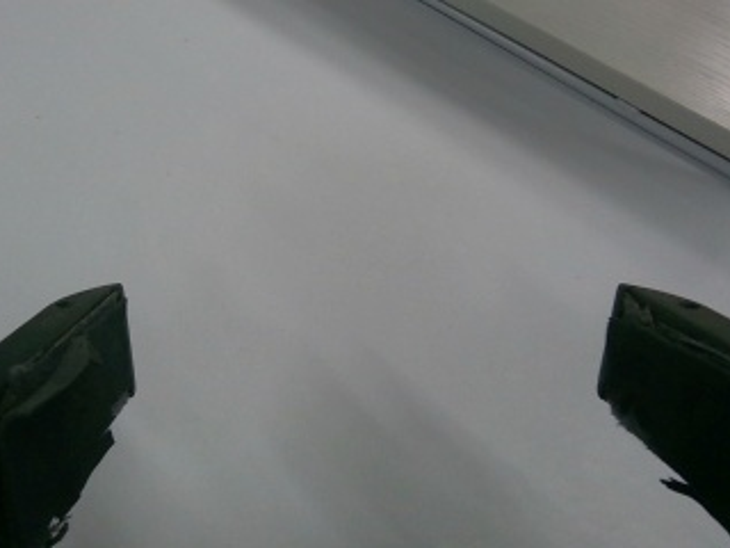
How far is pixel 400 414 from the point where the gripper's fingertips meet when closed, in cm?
4.4

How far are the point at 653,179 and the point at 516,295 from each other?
0.267 feet

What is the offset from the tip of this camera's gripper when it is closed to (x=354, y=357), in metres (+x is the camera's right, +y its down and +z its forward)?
(-0.002, 0.016, 0.036)

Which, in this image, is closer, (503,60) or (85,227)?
(85,227)

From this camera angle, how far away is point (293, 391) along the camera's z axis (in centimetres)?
14.1

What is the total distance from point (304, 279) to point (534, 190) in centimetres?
9.3

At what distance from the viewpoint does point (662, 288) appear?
0.568 ft

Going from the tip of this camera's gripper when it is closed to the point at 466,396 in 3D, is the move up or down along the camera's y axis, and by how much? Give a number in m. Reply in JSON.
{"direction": "down", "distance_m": 0.027}

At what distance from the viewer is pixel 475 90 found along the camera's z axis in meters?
0.22

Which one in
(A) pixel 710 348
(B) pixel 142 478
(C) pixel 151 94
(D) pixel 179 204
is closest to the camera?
(A) pixel 710 348

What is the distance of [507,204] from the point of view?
18.5 cm

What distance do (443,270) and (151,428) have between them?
10.2 centimetres

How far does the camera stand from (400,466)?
0.13 meters

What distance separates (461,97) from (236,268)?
4.81 inches

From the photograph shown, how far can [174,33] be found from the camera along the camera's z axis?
8.51 inches

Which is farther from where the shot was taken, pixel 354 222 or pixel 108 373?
pixel 354 222

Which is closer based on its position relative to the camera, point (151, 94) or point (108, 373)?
point (108, 373)

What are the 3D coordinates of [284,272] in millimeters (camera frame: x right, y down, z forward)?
(-27, 0, 160)

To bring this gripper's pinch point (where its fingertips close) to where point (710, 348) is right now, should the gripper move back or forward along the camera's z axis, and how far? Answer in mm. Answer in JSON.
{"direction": "back", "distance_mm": 38}

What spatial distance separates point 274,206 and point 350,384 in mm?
69

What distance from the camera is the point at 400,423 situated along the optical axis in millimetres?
140

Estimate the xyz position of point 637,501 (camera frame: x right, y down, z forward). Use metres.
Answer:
(0.072, 0.060, 0.137)

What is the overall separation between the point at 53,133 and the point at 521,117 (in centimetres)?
18.6

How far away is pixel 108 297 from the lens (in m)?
0.08

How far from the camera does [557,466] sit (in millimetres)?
139

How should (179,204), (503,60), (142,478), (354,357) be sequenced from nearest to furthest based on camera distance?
(142,478), (354,357), (179,204), (503,60)

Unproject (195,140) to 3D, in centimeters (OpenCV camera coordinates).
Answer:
(-6.5, -5.1, 18.5)
